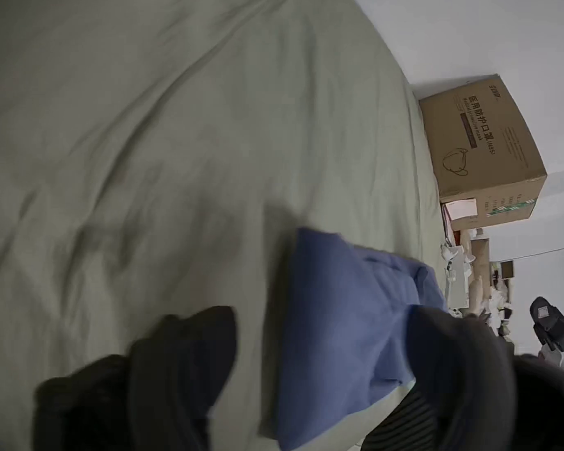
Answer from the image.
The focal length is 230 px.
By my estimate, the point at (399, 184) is 15.5 inches from the camera.
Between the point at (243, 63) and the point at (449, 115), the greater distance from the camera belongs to the point at (449, 115).
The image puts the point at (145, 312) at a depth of 4.0 inches.
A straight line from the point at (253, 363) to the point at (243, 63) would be 9.0 inches long.
